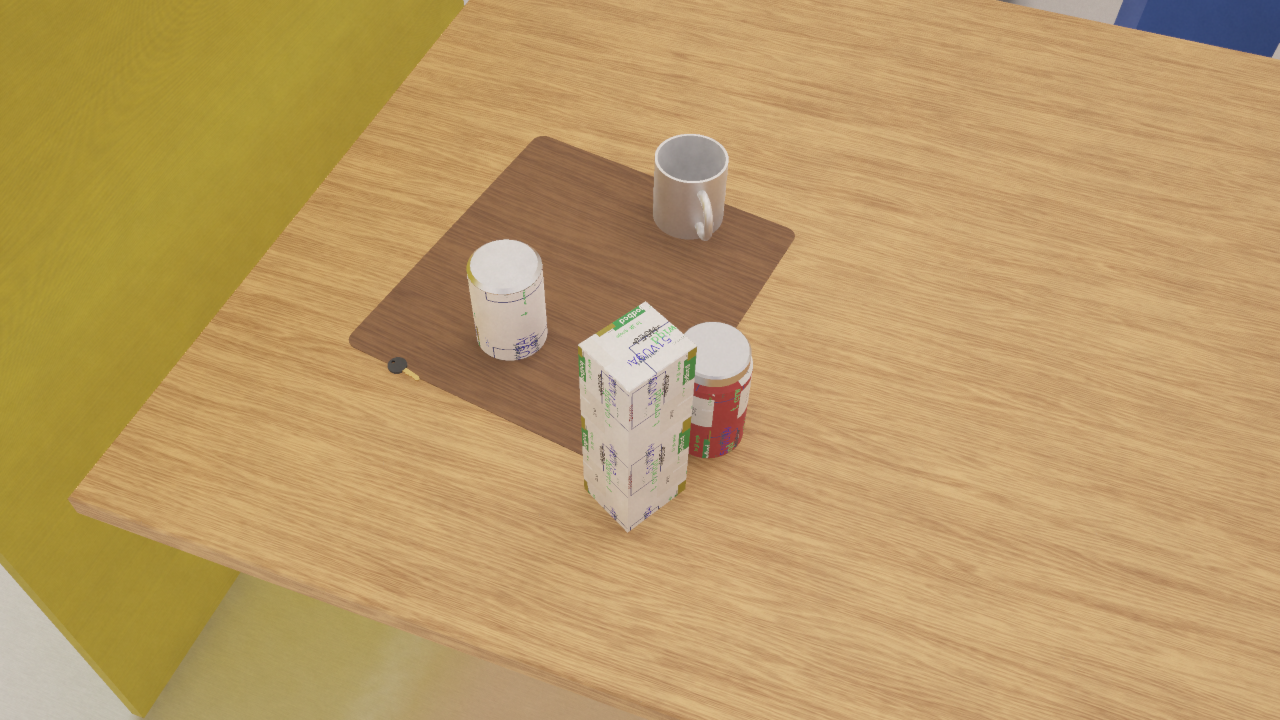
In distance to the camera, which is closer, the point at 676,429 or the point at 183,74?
the point at 676,429

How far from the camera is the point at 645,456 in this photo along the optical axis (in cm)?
96.5

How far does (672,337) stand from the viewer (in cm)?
90.8

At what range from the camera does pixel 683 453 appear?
1016mm

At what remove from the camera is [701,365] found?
1.00 metres

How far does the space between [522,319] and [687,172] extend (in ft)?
1.02

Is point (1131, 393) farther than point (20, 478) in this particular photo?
No

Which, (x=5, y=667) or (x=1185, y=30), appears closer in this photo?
(x=5, y=667)

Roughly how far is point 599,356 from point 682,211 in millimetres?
397

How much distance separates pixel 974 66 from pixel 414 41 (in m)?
0.88

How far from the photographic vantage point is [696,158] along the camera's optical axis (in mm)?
1289

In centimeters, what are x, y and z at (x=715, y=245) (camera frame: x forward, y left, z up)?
(127.6, -8.5, 13.0)

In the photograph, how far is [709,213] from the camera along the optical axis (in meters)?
1.21

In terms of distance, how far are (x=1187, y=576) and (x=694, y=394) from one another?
0.48 metres

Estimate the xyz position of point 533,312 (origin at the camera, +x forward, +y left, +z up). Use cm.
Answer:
(112.1, 10.6, 4.7)

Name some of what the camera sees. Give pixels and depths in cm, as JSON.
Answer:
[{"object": "key", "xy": [401, 367], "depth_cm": 115.5}, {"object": "mug", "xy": [690, 199], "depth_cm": 123.3}]

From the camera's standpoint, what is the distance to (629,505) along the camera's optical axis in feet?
3.30

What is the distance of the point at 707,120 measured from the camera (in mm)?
1415
